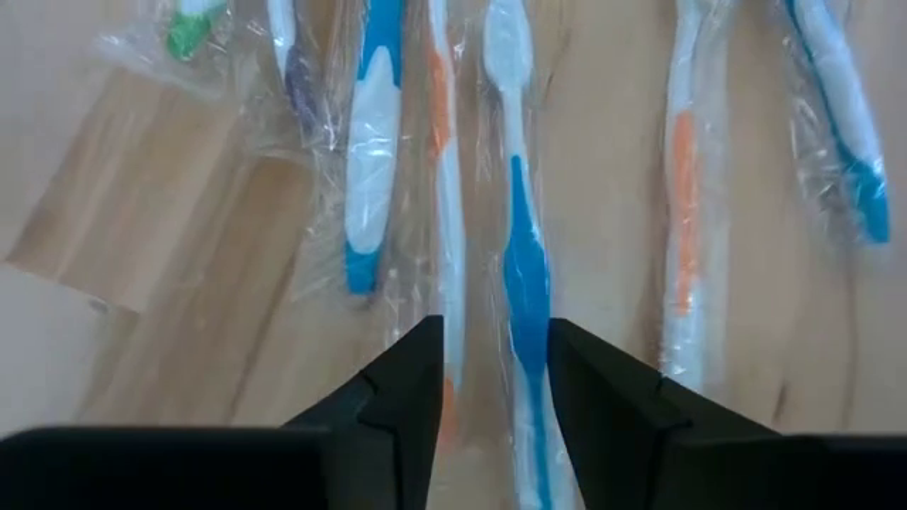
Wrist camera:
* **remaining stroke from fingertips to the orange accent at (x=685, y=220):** 1.3 inches.
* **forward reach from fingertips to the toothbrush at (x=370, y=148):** 1.6 inches.
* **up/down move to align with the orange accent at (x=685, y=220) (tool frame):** Up: 0.8 inches.
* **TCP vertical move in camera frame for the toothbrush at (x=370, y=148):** Up.
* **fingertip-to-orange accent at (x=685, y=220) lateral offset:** Right: 2.2 inches.
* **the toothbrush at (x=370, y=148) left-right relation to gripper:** Left.
